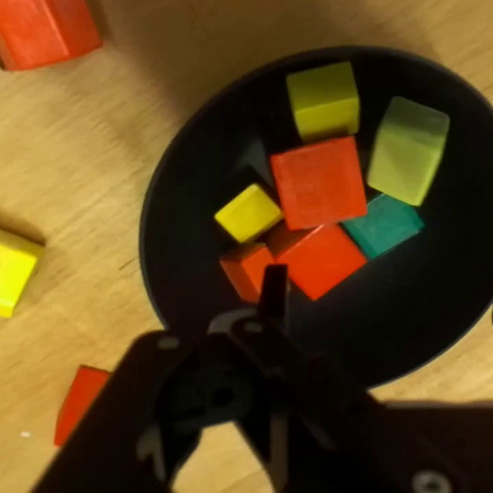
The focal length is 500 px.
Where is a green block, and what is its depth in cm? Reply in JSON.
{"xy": [415, 125], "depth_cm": 22.0}
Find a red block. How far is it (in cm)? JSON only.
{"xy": [318, 173], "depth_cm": 22.8}
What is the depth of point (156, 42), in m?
0.225
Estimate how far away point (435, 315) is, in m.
0.269
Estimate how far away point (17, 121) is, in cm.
23.1
